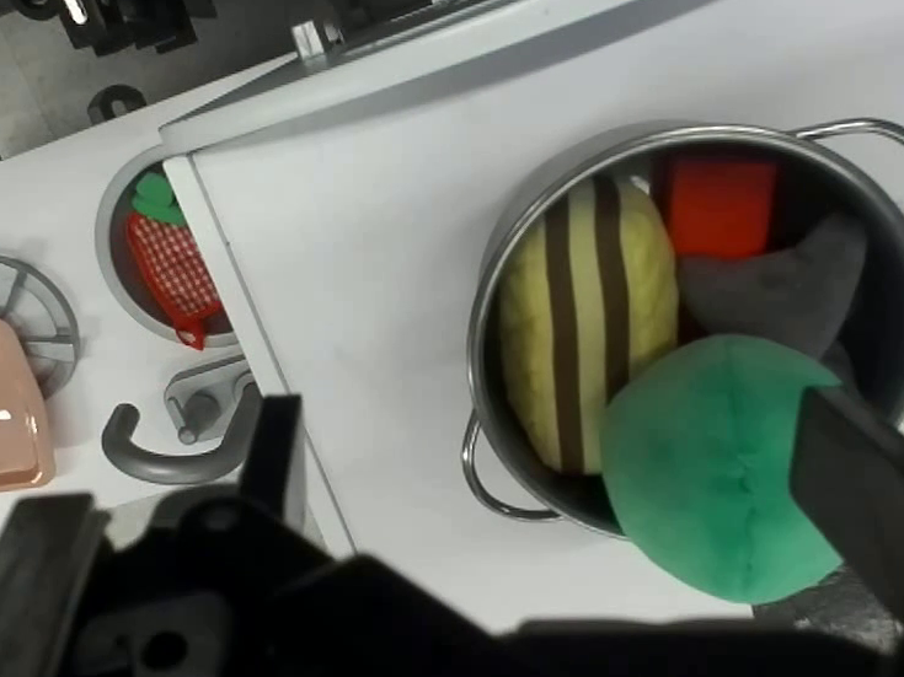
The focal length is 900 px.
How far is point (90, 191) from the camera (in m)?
0.681
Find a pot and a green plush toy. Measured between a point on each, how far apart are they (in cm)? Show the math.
Pot: at (887, 328), depth ≈ 24.5 cm
Green plush toy: at (701, 418), depth ≈ 21.4 cm
Offset in the image plane ≈ 6.5 cm
Depth offset = 24.5 - 21.4 = 3.1 cm
Straight-line distance = sqrt(offset in the image plane^2 + depth offset^2) = sqrt(6.5^2 + 3.1^2) = 7.2 cm
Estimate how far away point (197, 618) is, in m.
0.113
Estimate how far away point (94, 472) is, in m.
0.762
